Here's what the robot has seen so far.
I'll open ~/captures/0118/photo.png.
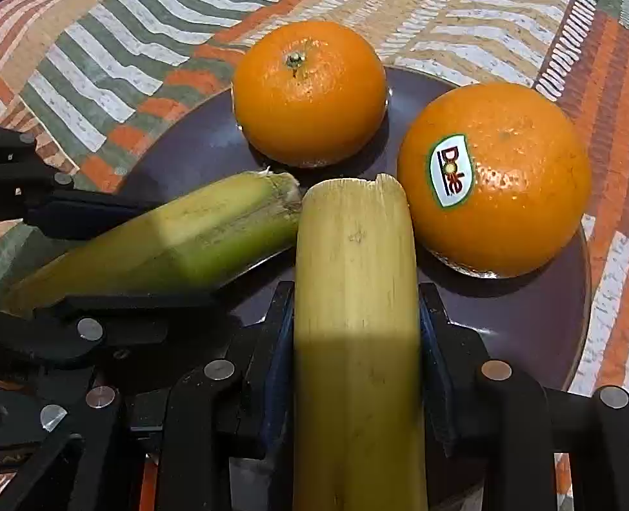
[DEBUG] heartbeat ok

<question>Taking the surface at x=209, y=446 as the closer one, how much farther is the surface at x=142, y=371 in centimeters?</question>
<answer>7.4 centimeters</answer>
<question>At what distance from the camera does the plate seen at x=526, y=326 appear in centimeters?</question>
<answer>12.5 centimeters</answer>
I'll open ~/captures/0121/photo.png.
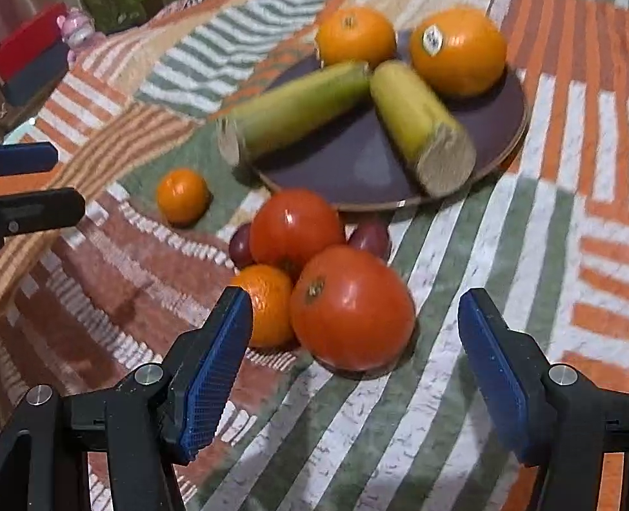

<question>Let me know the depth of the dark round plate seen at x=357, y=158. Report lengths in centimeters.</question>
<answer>24.3 centimeters</answer>
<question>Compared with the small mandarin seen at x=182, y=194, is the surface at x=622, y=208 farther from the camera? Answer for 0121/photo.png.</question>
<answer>nope</answer>
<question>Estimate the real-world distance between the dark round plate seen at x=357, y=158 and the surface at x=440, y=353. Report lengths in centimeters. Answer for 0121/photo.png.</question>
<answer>13.4 centimeters</answer>
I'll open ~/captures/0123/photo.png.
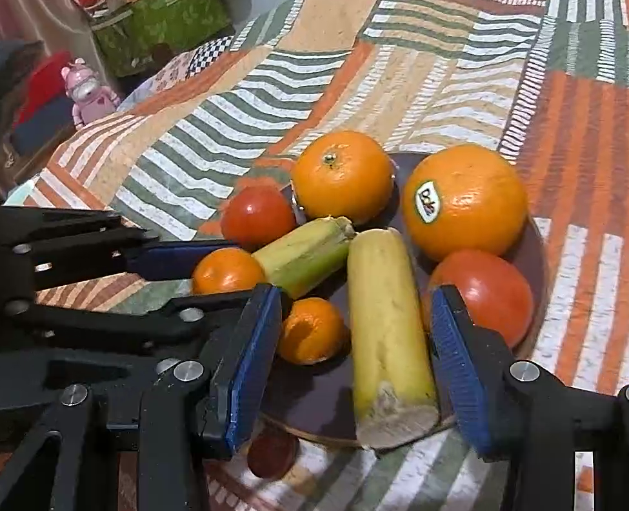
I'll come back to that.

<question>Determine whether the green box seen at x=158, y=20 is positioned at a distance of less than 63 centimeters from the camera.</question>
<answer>nope</answer>
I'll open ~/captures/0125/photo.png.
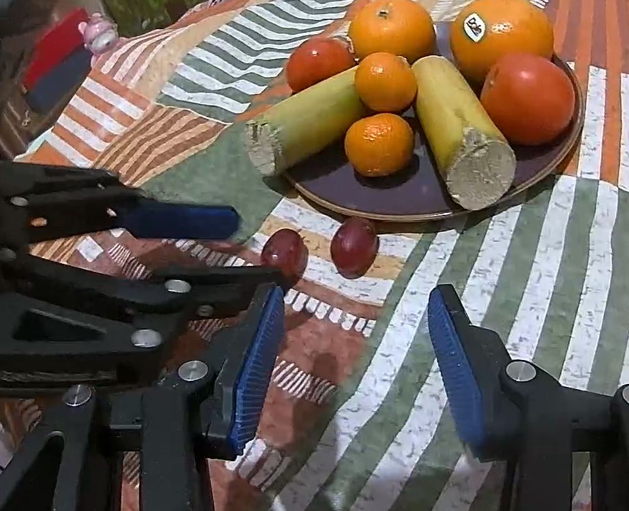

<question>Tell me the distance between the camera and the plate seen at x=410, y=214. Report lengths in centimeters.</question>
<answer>18.1 centimeters</answer>
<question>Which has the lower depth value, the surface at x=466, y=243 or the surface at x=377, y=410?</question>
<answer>the surface at x=377, y=410</answer>
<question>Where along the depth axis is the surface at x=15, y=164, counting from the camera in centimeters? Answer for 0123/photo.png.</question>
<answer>87.0 centimeters</answer>
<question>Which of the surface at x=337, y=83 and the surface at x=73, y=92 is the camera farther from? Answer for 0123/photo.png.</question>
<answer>the surface at x=73, y=92</answer>
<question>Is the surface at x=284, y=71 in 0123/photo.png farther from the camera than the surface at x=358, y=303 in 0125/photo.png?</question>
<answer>yep</answer>
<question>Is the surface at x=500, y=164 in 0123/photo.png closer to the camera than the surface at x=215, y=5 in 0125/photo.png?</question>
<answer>yep</answer>
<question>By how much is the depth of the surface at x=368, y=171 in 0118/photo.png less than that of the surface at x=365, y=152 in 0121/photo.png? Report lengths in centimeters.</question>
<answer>7.9 centimeters</answer>
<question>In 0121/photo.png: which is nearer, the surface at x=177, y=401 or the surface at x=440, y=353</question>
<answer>the surface at x=177, y=401</answer>
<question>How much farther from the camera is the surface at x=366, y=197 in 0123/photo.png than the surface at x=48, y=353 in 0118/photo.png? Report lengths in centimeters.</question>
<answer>15.7 centimeters</answer>
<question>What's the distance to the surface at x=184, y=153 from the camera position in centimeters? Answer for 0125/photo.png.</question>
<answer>28.8 centimeters</answer>
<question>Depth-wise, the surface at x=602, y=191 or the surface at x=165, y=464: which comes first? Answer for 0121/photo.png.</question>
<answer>the surface at x=165, y=464</answer>
